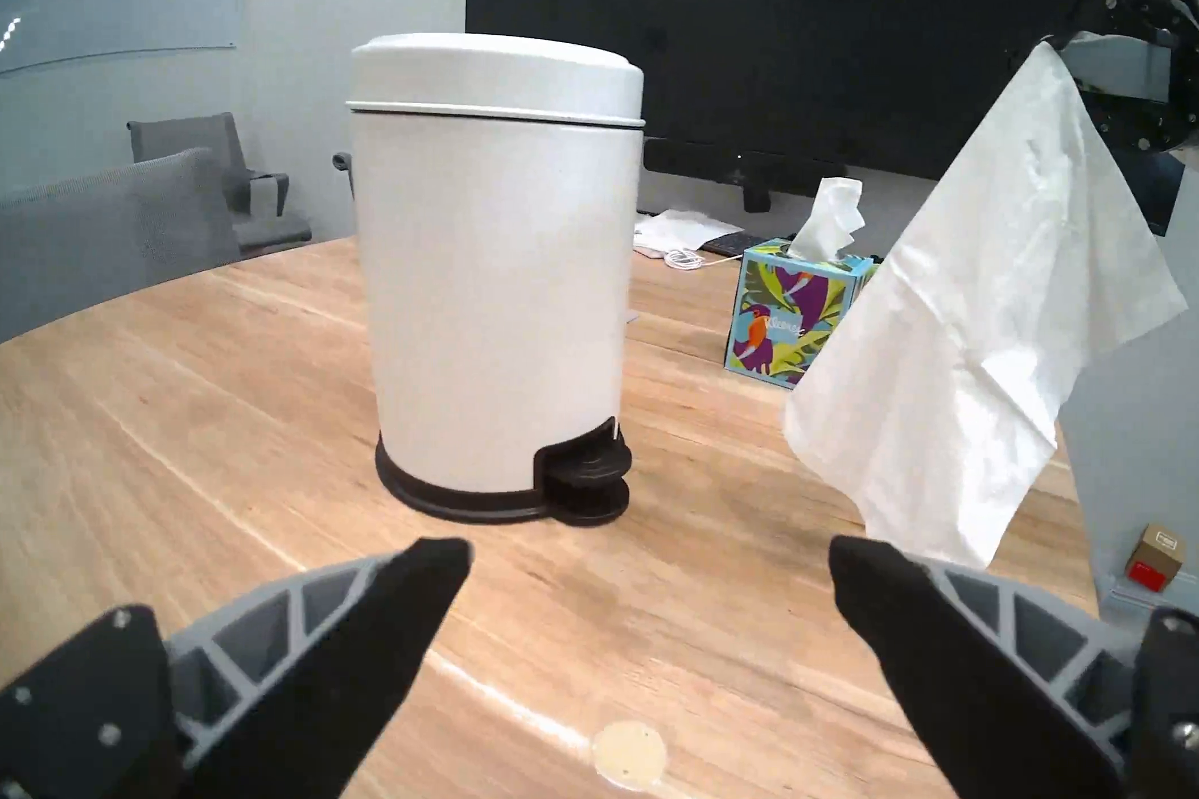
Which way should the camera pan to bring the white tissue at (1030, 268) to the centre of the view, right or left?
Right.

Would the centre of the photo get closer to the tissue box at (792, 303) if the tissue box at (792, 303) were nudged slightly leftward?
Yes.

